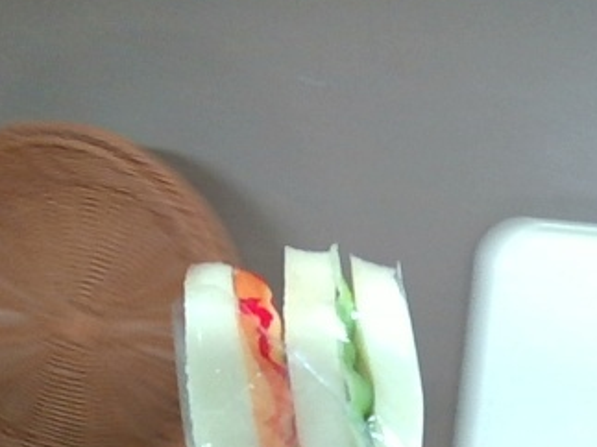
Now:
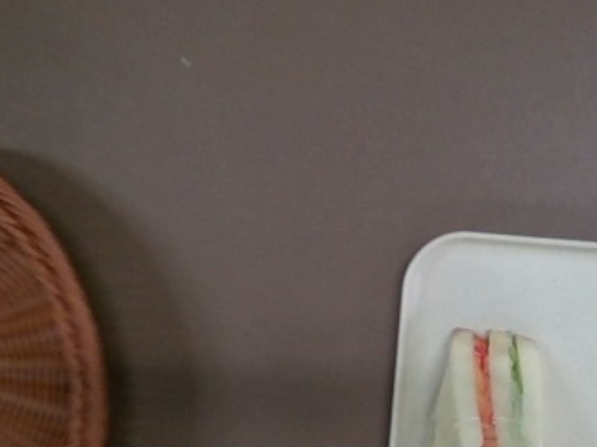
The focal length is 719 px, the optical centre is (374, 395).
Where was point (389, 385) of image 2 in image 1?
[470, 343]
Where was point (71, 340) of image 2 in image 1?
hidden
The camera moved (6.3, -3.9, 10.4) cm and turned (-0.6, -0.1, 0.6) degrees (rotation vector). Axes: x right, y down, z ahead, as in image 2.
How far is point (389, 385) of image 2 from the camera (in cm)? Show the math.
Match in image 1: (470, 343)
Lens distortion: small
With the camera's turn undone = (470, 343) rotated by (0.6, 0.1, -0.6) degrees = (471, 334)
Shift in x = 471 − 389 = 82 px
Pixels from centre = 471 − 374 = 97 px
Depth = (focal length × move right − pixels from centre × move ahead) ÷ shift = (719 × 6.3 − 97 × 10.4) ÷ 82 = (4529.7 − 1008.8) ÷ 82 = 3520.9 ÷ 82 = 42.9 cm
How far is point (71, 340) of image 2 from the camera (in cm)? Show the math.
Match in image 1: hidden, so can't triangulate
Depth ≈ 39.0 cm
